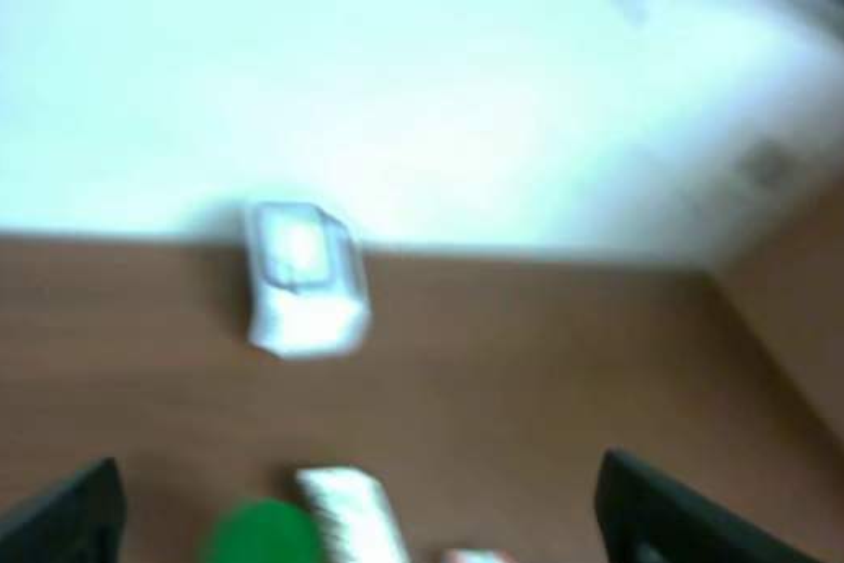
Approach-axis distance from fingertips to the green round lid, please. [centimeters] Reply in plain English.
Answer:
In the pointing direction, the distance still to close between the jaws and the green round lid is 14.7 cm.
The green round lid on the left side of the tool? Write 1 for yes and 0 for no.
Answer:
1
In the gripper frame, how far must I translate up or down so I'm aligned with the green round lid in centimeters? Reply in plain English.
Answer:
Seen from the wrist camera, the green round lid sits off the gripper axis vertically, at 20.5 cm down.
